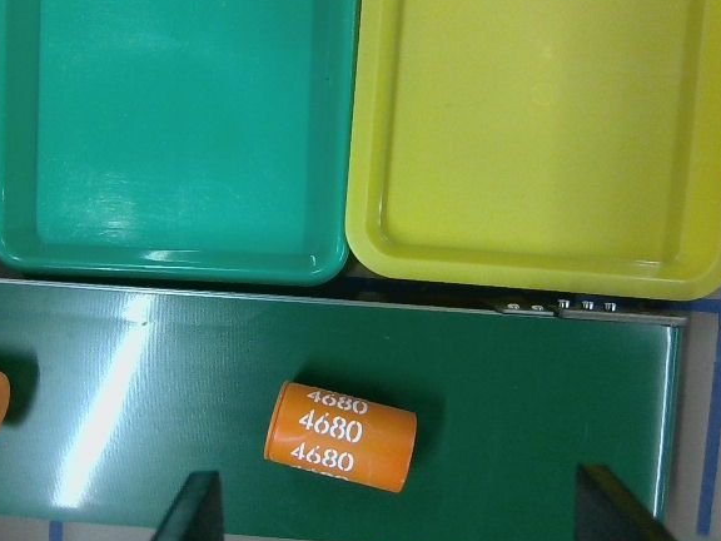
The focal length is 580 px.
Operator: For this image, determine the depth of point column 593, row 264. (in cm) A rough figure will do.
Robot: 41
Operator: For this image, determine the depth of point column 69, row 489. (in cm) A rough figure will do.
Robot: 37
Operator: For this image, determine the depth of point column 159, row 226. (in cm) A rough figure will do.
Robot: 42
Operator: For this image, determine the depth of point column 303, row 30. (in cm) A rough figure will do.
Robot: 41
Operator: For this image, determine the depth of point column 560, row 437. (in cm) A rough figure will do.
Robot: 36
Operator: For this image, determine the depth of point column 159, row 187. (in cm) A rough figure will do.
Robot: 42
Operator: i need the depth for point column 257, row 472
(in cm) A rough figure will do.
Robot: 37
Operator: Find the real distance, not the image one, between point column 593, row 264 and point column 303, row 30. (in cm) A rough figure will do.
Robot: 26
